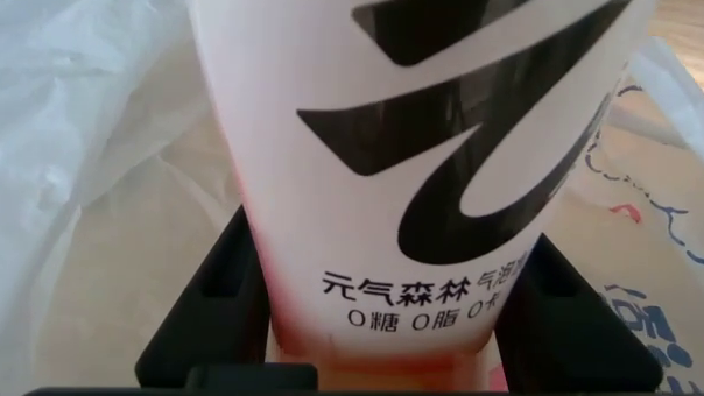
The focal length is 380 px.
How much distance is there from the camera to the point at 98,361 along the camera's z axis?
0.17 m

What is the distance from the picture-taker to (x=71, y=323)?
180 mm

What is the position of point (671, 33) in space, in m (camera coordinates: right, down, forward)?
(0.286, -0.147, 0.342)

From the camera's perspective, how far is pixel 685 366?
15.6 centimetres

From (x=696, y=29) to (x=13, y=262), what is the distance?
1.765 feet

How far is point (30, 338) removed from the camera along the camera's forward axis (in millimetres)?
172

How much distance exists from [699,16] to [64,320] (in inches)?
20.05

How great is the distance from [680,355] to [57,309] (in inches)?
11.13

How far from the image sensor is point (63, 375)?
0.522 ft

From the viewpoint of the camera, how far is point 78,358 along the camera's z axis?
167mm

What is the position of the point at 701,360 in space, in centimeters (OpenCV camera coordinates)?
(14.3, 6.7, 15.7)

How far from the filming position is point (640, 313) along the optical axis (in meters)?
0.17

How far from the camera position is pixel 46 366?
16.2 centimetres

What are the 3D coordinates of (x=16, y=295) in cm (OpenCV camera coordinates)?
(-17.0, 4.9, 19.2)

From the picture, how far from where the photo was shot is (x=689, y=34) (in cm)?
33.9
